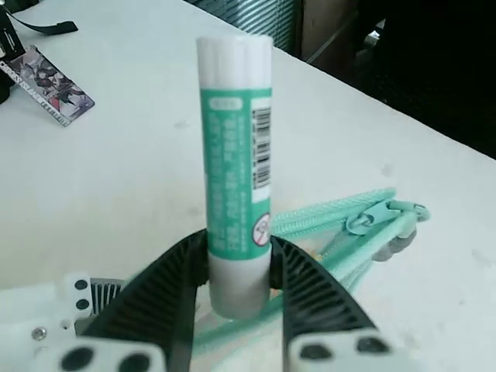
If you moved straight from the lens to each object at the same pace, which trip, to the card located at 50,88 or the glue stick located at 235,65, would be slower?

the card

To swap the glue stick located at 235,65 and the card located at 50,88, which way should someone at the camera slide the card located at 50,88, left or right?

right

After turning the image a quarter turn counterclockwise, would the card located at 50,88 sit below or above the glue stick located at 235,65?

below

